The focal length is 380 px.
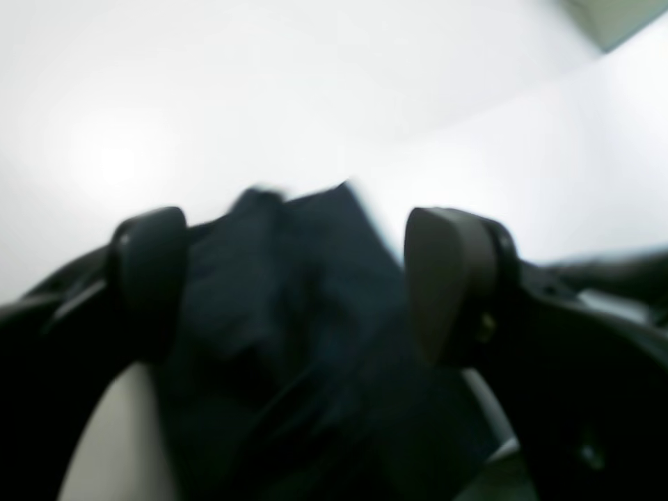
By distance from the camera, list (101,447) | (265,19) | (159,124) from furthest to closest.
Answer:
(265,19)
(159,124)
(101,447)

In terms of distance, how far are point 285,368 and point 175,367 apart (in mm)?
58

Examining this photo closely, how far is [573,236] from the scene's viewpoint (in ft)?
1.432

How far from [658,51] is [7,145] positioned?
1139 millimetres

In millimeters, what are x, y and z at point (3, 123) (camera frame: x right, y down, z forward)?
(-182, -70, 192)

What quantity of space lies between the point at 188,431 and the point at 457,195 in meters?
0.293

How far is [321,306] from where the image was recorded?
23.6cm

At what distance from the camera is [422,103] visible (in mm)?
379

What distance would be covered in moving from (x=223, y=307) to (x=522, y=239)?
0.310 meters

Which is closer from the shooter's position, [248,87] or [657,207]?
[248,87]

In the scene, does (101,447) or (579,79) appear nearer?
(101,447)

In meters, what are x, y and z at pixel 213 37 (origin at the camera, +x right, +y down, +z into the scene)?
(-0.092, -0.163, 0.283)

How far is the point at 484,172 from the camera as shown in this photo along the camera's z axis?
393 mm

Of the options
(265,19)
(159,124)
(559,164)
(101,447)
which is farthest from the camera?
(559,164)

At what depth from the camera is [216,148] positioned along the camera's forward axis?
0.250 m

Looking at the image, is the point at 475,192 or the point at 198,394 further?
the point at 475,192

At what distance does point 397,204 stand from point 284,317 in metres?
0.147

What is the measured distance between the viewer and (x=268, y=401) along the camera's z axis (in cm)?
19.9

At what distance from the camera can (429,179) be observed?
347 millimetres

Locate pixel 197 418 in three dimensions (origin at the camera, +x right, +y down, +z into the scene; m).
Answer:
(-0.070, 0.086, 0.186)

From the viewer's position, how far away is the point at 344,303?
24.1 centimetres

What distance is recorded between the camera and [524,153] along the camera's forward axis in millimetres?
440

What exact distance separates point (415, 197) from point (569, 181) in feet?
0.828
